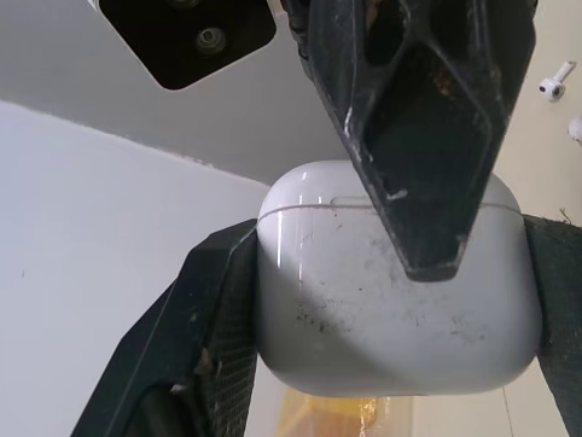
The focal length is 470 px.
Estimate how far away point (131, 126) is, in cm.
88.3
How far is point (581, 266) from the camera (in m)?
0.074
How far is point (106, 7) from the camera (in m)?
0.125
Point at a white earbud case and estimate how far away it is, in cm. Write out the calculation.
Position in the image: (396, 287)
Opposite edges: (259, 278), (533, 278)
Apparent span = 533 − 259 = 274 px
Actual span ≈ 5.0 cm
Depth = focal length × actual span ÷ apparent span = 470 × 5.0 ÷ 274 = 8.6 cm
